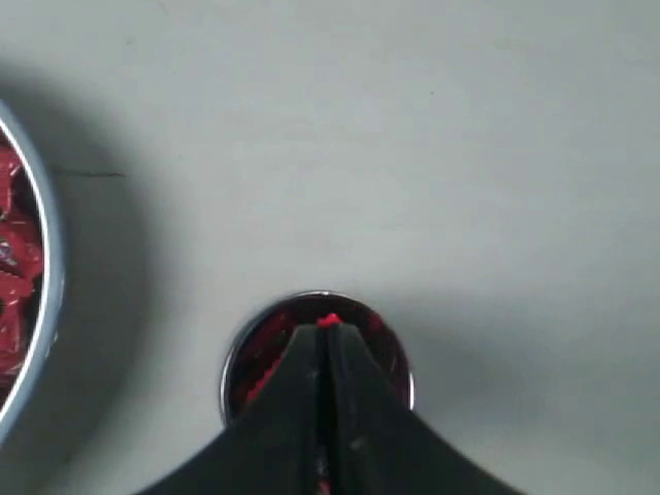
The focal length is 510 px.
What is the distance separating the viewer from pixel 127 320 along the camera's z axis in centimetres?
24.0

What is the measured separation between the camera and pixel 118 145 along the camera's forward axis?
0.842 feet

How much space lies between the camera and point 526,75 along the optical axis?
11.98 inches

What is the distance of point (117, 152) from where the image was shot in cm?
25.6

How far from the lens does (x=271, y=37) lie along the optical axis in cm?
28.3

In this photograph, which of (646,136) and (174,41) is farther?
(646,136)

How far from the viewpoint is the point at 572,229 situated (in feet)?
0.940

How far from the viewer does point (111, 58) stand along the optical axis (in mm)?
266

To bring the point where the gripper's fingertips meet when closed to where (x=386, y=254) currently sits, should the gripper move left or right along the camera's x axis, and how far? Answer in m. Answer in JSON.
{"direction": "right", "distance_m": 0.031}

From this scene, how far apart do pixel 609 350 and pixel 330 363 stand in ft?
0.776

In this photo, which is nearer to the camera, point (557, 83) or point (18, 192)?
point (18, 192)

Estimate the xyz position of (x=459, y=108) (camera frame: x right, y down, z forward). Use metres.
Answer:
(0.075, -0.067, 0.292)

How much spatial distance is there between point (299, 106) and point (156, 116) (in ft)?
0.245

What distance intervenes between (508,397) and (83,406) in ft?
0.668

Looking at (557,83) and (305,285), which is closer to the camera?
(305,285)

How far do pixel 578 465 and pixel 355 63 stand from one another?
9.50 inches

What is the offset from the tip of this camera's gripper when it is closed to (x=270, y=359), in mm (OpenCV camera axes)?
(-20, 15, 58)

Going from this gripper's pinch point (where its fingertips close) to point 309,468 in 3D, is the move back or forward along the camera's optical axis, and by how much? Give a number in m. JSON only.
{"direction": "back", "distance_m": 0.056}

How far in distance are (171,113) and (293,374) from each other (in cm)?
20.7

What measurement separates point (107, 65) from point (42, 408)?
16.9 centimetres

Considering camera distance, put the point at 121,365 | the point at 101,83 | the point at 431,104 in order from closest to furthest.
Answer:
the point at 121,365
the point at 101,83
the point at 431,104

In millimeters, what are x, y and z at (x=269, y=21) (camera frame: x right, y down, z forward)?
(-33, -114, 286)

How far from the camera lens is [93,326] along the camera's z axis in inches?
9.34

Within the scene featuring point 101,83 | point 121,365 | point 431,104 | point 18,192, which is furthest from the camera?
point 431,104

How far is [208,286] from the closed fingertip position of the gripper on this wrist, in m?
0.141

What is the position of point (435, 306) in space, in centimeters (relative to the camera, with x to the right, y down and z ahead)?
(5.6, 4.2, 26.4)

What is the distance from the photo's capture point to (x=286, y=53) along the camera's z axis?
0.283 m
